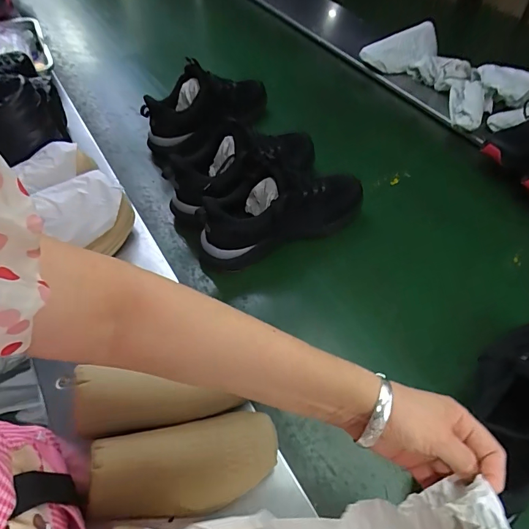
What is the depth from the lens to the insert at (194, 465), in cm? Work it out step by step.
Edge pixels: (89, 489), (278, 450)
Physical size across the view ≈ 21.8 cm
Apparent size = √((278 − 89)² + (489 − 450)²) = 193 px
Focal length ≈ 400 px
Distance = focal length × physical size ÷ apparent size = 400 × 21.8 ÷ 193 = 45.2 cm
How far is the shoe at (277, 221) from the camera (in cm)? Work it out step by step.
Edge pixels: (200, 239), (363, 191)
Physical size across the view ≈ 29.8 cm
Apparent size = √((363 − 200)² + (239 − 191)²) = 170 px
Distance = focal length × physical size ÷ apparent size = 400 × 29.8 ÷ 170 = 70.1 cm
